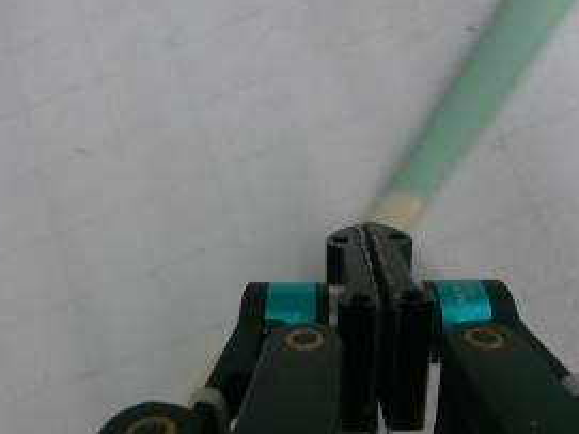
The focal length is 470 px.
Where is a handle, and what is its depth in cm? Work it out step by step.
Position in the image: (477, 105)
Edge pixels: (448, 87), (490, 117)
Size in pixels = sqrt((490 - 448)^2 + (117 - 87)^2) = 52 px
Real size ≈ 1.3 cm
Depth = focal length * real size / size in pixels = 470 * 1.3 / 52 = 11.8 cm
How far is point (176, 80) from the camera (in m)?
0.130
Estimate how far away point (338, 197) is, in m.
0.119
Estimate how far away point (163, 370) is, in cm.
11.8
